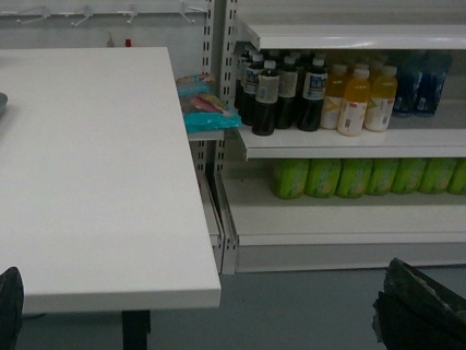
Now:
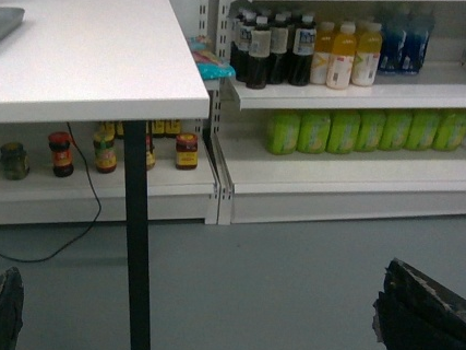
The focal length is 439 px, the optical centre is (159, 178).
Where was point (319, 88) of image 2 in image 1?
[329, 133]
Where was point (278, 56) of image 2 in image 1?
[287, 100]
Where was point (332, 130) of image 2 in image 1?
[342, 174]
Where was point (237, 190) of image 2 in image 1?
[242, 242]
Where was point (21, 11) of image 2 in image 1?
[4, 97]
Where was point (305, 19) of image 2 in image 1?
[315, 62]
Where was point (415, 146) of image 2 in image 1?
[429, 189]
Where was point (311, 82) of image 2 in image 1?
[321, 127]
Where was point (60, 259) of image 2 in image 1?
[55, 316]
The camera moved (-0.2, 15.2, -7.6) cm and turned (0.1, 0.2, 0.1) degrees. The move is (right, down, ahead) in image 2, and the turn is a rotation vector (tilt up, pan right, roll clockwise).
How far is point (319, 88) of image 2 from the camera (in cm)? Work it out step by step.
Same point in image 1: (329, 133)
Lens distortion: small
Without the rotation = (329, 133) rotated by (-0.1, -0.2, -0.1) degrees = (327, 134)
Parallax in y = 134 - 88 = 46 px
Pixels from centre = 134 - 178 = -44 px
Depth = (focal length × move down - pixels from centre × move ahead) / parallax = (439 × 15.2 - (-44) × (-7.6)) / 46 = (6672.8 - 334.4) / 46 = 6338.4 / 46 = 137.8 cm
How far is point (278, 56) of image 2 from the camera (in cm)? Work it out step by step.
Same point in image 1: (287, 100)
Lens distortion: small
Without the rotation = (287, 100) rotated by (-0.1, -0.2, -0.1) degrees = (285, 101)
Parallax in y = 101 - 56 = 45 px
Pixels from centre = 101 - 178 = -77 px
Depth = (focal length × move down - pixels from centre × move ahead) / parallax = (439 × 15.2 - (-77) × (-7.6)) / 45 = (6672.8 - 585.2) / 45 = 6087.6 / 45 = 135.3 cm
